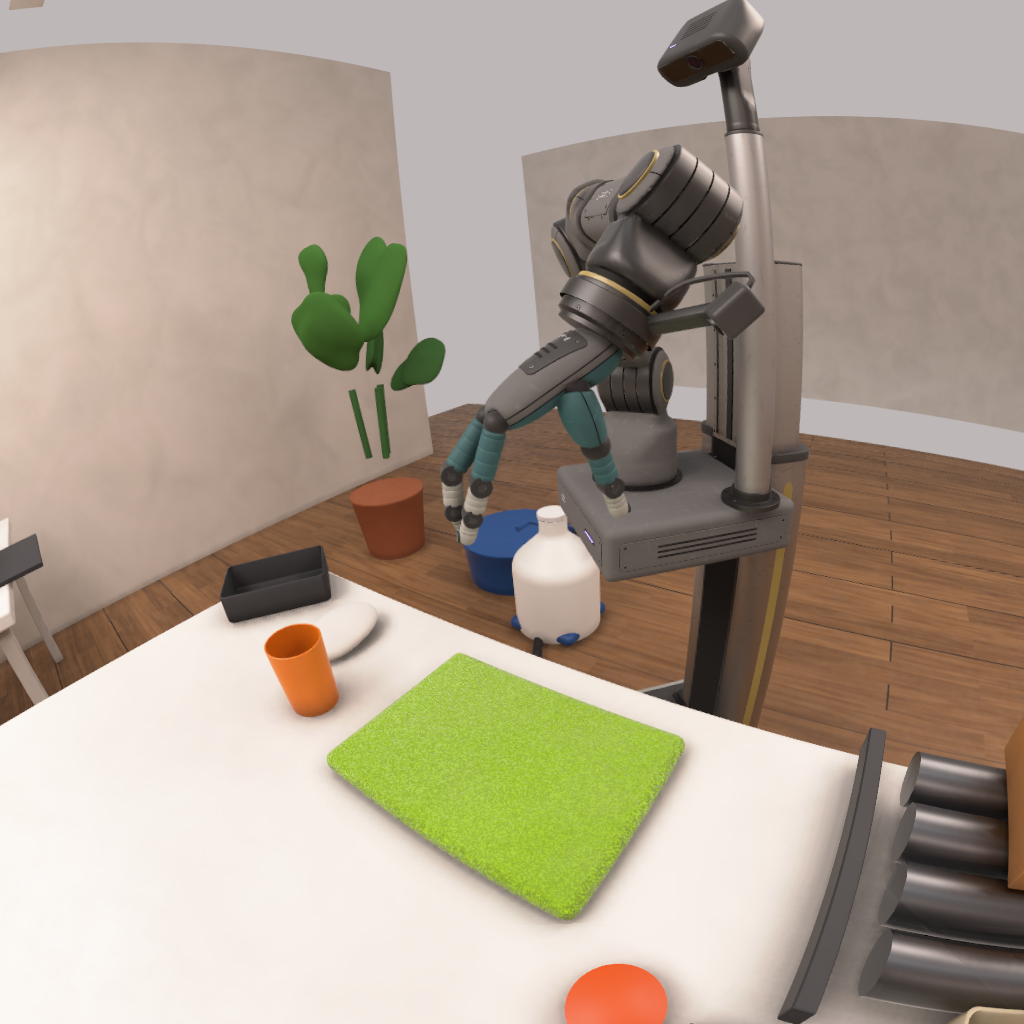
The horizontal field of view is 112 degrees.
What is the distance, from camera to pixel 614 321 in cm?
27.3

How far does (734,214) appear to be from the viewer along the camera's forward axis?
0.253 metres

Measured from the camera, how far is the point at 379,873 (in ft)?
1.207

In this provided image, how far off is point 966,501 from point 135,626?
15.963 ft

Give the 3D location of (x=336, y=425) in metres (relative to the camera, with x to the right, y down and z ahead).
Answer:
(-1.222, -0.603, 3.494)

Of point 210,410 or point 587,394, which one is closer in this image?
point 587,394

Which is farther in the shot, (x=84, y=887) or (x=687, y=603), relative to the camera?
(x=687, y=603)

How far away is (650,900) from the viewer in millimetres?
325

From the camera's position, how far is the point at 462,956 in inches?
11.61

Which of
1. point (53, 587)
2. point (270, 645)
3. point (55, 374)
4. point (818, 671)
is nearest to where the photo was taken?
point (270, 645)

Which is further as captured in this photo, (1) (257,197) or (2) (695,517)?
(1) (257,197)

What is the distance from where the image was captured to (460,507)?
1.064 feet

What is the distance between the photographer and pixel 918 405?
14.548 feet

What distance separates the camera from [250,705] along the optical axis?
0.575 meters

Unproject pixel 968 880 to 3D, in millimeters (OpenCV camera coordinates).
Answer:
(323, 261, 203)

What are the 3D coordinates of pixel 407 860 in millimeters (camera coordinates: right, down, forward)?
(-91, 302, 381)

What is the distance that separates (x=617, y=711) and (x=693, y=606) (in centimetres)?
61.3

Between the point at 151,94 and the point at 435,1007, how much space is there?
3740 mm

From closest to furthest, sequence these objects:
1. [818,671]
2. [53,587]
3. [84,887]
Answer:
[84,887] < [818,671] < [53,587]

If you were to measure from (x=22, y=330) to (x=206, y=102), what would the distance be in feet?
5.642

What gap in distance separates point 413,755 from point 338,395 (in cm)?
335.6

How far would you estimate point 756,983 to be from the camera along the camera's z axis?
0.238 meters

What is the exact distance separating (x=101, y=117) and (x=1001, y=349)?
7593 millimetres
